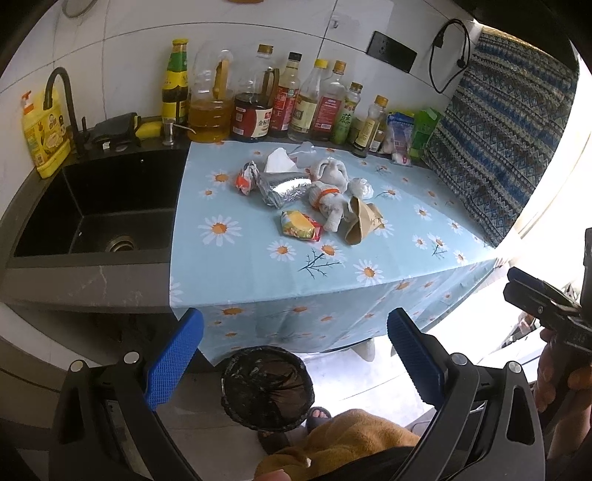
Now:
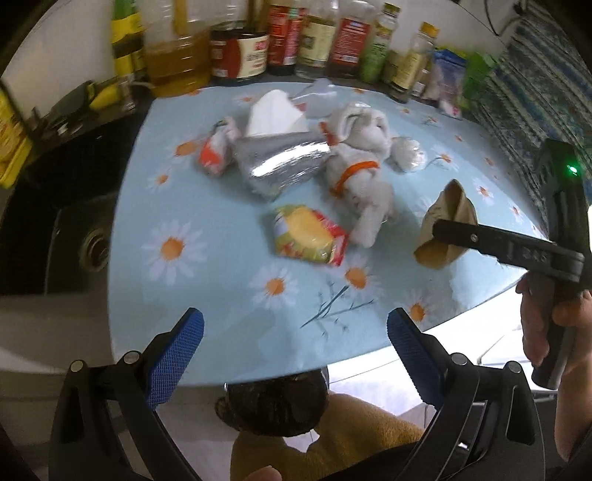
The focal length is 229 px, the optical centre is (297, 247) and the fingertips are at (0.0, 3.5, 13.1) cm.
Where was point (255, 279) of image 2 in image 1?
[271, 246]
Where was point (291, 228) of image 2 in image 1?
[291, 220]
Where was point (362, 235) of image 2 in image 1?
[330, 224]
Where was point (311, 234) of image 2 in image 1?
[302, 224]
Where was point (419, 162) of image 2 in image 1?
[367, 192]
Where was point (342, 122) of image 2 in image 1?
[318, 168]
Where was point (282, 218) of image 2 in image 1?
[286, 215]
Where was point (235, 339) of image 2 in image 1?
[260, 275]
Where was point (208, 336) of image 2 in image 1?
[243, 275]
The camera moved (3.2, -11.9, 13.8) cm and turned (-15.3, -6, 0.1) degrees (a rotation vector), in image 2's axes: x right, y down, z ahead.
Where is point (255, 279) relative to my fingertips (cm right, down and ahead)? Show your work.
Same point in image 1: (271, 246)
Lens distortion: small
Without the rotation = (271, 246) rotated by (15.3, 6, -0.1) degrees = (295, 183)
Disparity in y = 183 - 279 = -96 px
Pixels from centre = 183 - 247 = -64 px
Depth = (focal length * move down - pixels from centre * move ahead) / disparity = (229 * (-11.9) - (-64) * 13.8) / (-96) = (-2725.1 - (-883.2)) / (-96) = -1841.9 / (-96) = 19.2 cm
Right of the camera = (x - centre x) * depth / focal length = (255 - 297) * 19.2 / 229 = -3.5 cm
Down from the camera = (y - centre y) * depth / focal length = (279 - 247) * 19.2 / 229 = 2.7 cm
Offset = (right, down, depth) - fingertips = (-3.5, 2.7, 19.2) - (0.0, 3.5, 13.1) = (-3.5, -0.8, 6.1) cm
Between the fingers? no
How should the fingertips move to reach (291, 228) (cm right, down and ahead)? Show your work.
Same point in image 1: (291, 220)
Lens distortion: small
Without the rotation = (291, 220) rotated by (15.3, 6, -0.1) degrees = (315, 154)
Disparity in y = 154 - 228 = -74 px
Pixels from centre = 154 - 247 = -93 px
Depth = (focal length * move down - pixels from centre * move ahead) / disparity = (229 * (-11.9) - (-93) * 13.8) / (-74) = (-2725.1 - (-1283.4)) / (-74) = -1441.7 / (-74) = 19.5 cm
Right of the camera = (x - centre x) * depth / focal length = (291 - 297) * 19.5 / 229 = -0.5 cm
Down from the camera = (y - centre y) * depth / focal length = (228 - 247) * 19.5 / 229 = -1.6 cm
Offset = (right, down, depth) - fingertips = (-0.5, -1.6, 19.5) - (0.0, 3.5, 13.1) = (-0.5, -5.1, 6.4) cm
Between the fingers? no
